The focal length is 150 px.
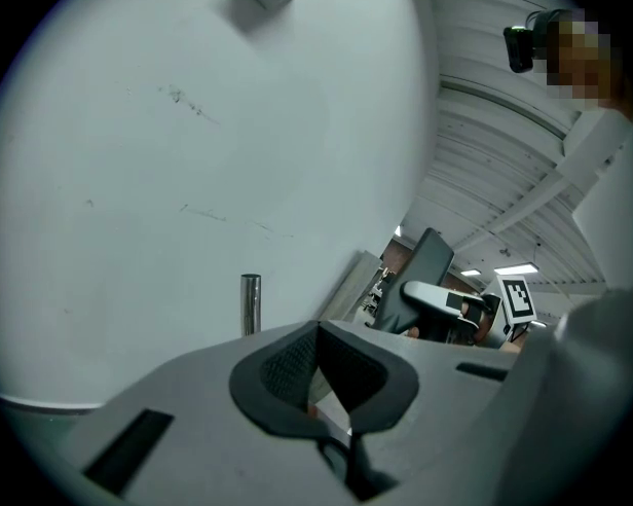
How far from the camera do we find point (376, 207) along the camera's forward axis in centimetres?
86.2

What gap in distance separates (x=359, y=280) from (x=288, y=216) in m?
0.687

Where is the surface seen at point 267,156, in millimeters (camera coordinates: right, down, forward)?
(-101, -197, 279)

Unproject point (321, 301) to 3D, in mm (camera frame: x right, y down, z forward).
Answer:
(30, 329, 1016)

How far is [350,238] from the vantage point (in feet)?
2.667

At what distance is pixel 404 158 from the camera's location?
2.654ft

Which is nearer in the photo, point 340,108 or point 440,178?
point 340,108

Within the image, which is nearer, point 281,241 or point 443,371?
point 443,371

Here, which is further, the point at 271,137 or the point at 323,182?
the point at 323,182

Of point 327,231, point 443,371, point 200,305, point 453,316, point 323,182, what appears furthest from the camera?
point 327,231

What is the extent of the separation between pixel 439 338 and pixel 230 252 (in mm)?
423

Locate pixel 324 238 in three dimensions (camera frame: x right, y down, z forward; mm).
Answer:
(31, -60, 614)

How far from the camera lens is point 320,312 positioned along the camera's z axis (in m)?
1.080

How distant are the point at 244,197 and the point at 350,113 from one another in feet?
1.273

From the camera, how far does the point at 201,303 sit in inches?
13.34

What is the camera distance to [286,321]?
767 mm

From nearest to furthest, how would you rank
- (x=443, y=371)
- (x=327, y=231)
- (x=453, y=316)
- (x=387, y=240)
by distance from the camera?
(x=443, y=371) < (x=453, y=316) < (x=327, y=231) < (x=387, y=240)

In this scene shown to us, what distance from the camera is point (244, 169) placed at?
260 mm

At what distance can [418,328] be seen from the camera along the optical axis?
17.8 centimetres

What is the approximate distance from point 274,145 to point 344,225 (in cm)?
47.3

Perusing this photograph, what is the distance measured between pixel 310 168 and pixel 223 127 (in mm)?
233

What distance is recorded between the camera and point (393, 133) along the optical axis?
558mm

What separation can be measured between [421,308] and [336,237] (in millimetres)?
534
